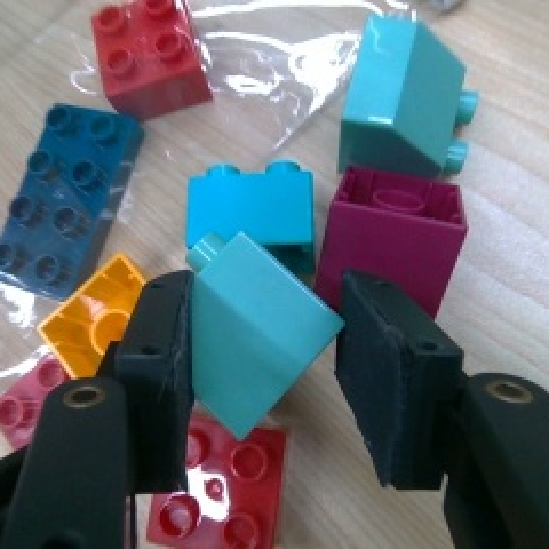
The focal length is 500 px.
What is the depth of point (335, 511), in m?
0.132
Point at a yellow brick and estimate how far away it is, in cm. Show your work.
Location: (88, 316)
Opposite edges: (57, 356), (143, 277)
Apparent size = sqrt((143 - 57)**2 + (356 - 277)**2) = 117 px
Physical size ~ 3.1 cm
Depth = focal length * physical size / apparent size = 500 * 3.1 / 117 = 13.2 cm
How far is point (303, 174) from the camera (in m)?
0.123
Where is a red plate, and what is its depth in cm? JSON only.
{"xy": [216, 499], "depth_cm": 11.9}
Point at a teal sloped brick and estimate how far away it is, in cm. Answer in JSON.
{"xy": [259, 332], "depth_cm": 9.4}
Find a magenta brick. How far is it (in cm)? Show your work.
Location: (394, 234)
Opposite edges: (326, 233), (456, 256)
Apparent size = sqrt((456 - 326)**2 + (256 - 233)**2) = 132 px
Physical size ~ 3.0 cm
Depth = focal length * physical size / apparent size = 500 * 3.0 / 132 = 11.4 cm
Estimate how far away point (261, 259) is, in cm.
9.6
